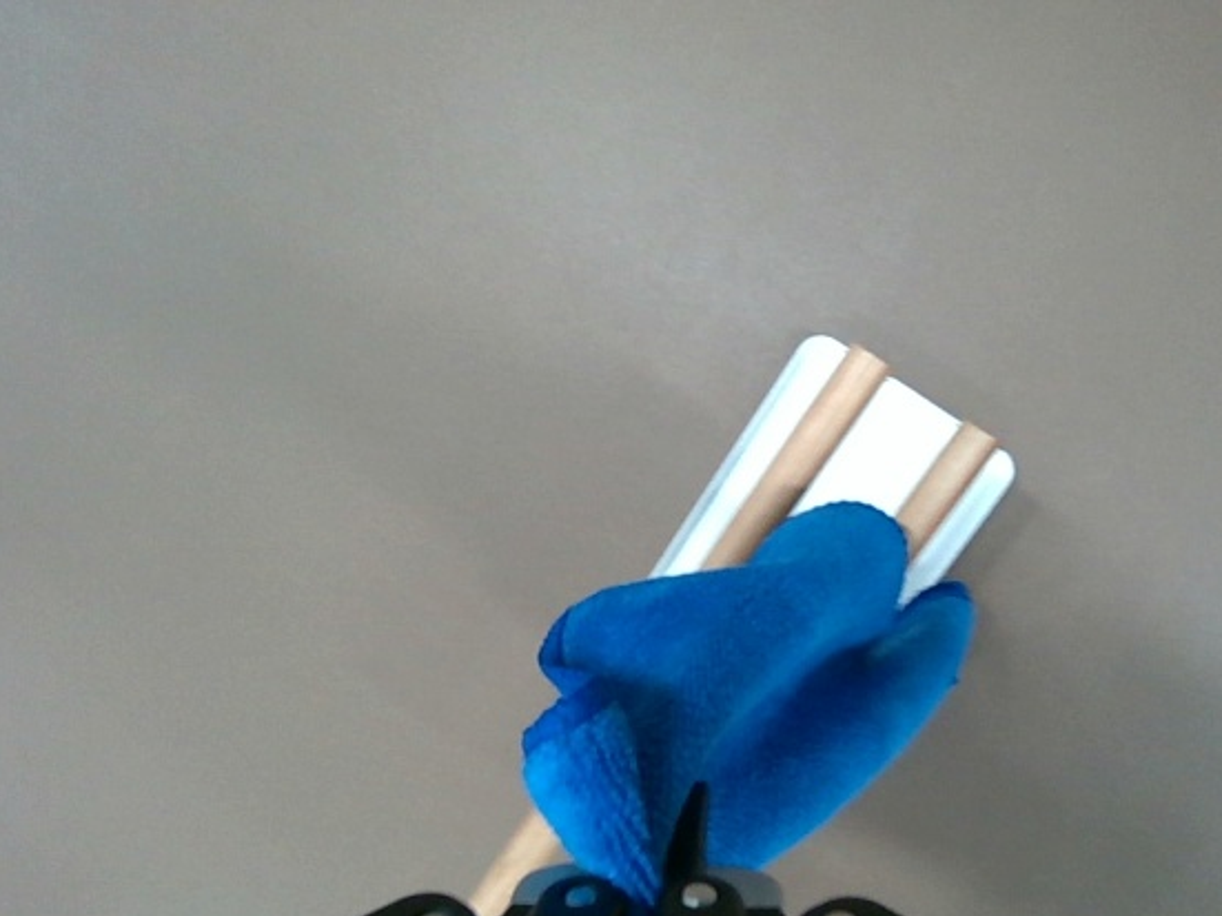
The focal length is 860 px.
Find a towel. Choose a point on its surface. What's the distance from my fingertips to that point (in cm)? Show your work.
Where the fingertips would meet: pixel (660, 866), depth ≈ 16.4 cm
Towel: pixel (775, 677), depth ≈ 18.1 cm
Ahead = object depth - fingertip depth = 18.1 - 16.4 = 1.7 cm
Right of the fingertips ≈ 2.3 cm
Down from the fingertips ≈ -3.4 cm
Distance = sqrt(ahead^2 + right^2 + down^2) = sqrt(1.7^2 + 2.3^2 + (-3.4)^2) = 4.4 cm
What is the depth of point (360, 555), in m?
0.438
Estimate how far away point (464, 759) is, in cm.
44.1
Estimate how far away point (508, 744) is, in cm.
43.5
